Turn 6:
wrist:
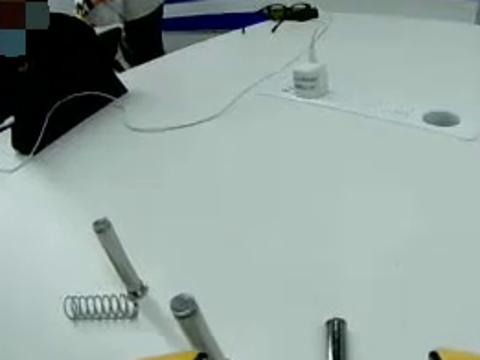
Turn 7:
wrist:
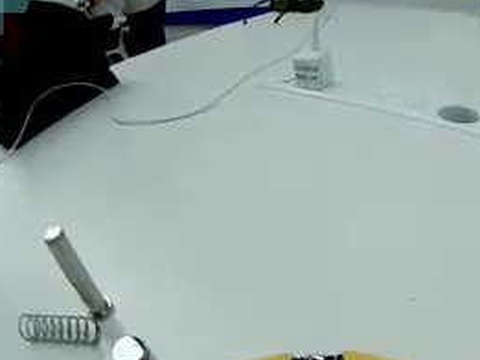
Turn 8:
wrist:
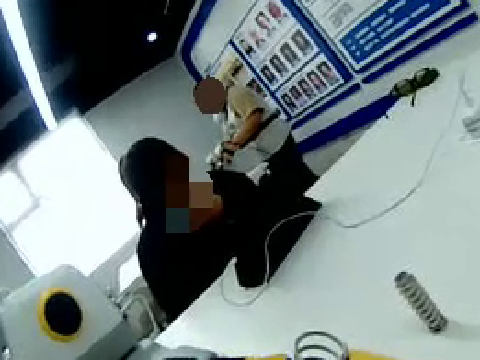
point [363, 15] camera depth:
250.5 cm
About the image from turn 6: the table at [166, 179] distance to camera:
36.9 cm
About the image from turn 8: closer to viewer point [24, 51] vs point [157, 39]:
point [24, 51]
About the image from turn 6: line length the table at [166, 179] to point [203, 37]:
353.3 cm
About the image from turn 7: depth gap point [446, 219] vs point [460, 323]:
6.1 cm
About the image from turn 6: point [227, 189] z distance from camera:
32.9 cm
